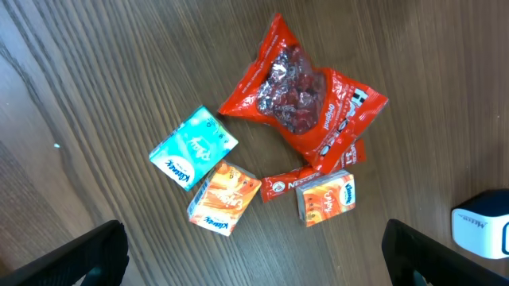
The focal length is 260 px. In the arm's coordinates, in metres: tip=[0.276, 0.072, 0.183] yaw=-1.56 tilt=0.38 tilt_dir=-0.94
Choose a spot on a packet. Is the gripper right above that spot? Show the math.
Packet: pixel (231, 186)
Going straight down, the gripper lands at: (200, 138)
Error right in the image ≈ 0.030 m
Error up in the image ≈ -0.054 m
Image right, in the arm's axes = (cos(yaw), sin(yaw)) = (cos(-1.56), sin(-1.56)) = (0.011, -1.000)
Image up, in the arm's axes = (-sin(yaw), cos(yaw)) = (1.000, 0.011)
Move = error right · image right + error up · image up = 0.030 · (0.011, -1.000) + (-0.054) · (1.000, 0.011) = (-0.054, -0.031) m
New position = tip + move = (0.276, 0.072) + (-0.054, -0.031) = (0.222, 0.041) m
Distance to move = √((-0.054)² + (-0.031)²) = 0.062 m
Lined up (within 0.02 m)? 0.062 ≥ 0.02, so no
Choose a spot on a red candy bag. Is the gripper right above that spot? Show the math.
Red candy bag: pixel (290, 95)
Going straight down, the gripper lands at: (200, 138)
Error right in the image ≈ 0.091 m
Error up in the image ≈ 0.040 m
Image right, in the arm's axes = (cos(yaw), sin(yaw)) = (cos(-1.56), sin(-1.56)) = (0.011, -1.000)
Image up, in the arm's axes = (-sin(yaw), cos(yaw)) = (1.000, 0.011)
Move = error right · image right + error up · image up = 0.091 · (0.011, -1.000) + 0.040 · (1.000, 0.011) = (0.041, -0.091) m
New position = tip + move = (0.276, 0.072) + (0.041, -0.091) = (0.317, -0.019) m
Distance to move = √(0.041² + (-0.091)²) = 0.100 m
Lined up (within 0.02 m)? 0.100 ≥ 0.02, so no
